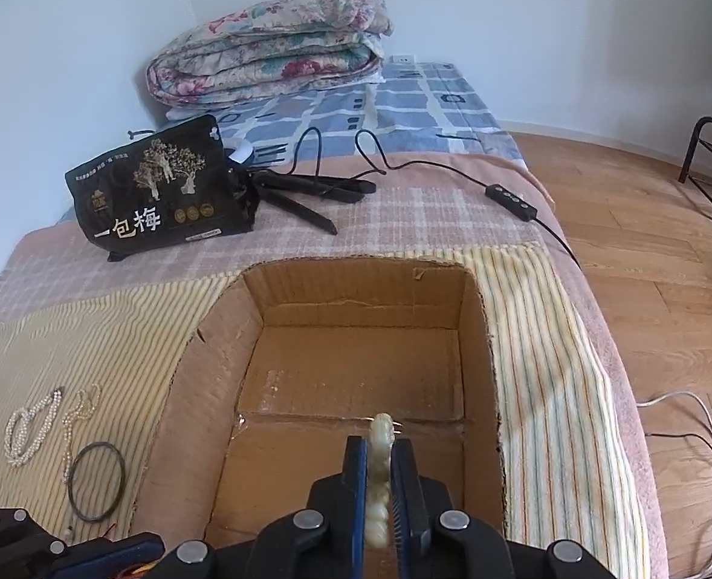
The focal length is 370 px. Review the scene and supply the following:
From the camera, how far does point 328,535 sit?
0.226 feet

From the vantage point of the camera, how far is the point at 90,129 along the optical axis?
76.9 centimetres

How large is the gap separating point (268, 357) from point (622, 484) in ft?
0.88

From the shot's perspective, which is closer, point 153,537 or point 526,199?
point 153,537

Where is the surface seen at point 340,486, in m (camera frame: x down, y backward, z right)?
(0.050, -0.086, -0.004)

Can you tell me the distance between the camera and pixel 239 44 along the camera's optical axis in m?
0.89

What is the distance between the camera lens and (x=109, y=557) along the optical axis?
0.09 meters

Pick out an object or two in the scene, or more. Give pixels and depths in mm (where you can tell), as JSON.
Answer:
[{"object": "dark bangle", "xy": [97, 480]}, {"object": "open cardboard box", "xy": [477, 316], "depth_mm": 212}, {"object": "bracelet", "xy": [380, 474]}, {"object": "black snack bag", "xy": [162, 189], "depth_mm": 379}, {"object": "folded quilt", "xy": [271, 44], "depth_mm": 895}]

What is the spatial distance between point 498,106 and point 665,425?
1382mm

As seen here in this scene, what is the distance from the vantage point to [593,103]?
4.158 feet

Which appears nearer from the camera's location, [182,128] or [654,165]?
[182,128]

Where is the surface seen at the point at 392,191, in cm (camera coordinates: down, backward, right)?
(-12.0, -44.1, 4.3)

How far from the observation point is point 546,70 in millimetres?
1227

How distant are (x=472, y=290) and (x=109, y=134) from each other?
1.12m

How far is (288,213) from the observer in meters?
0.44

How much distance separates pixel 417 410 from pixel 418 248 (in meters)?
0.18

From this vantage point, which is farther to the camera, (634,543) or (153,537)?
(634,543)

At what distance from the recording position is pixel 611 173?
1.17 metres
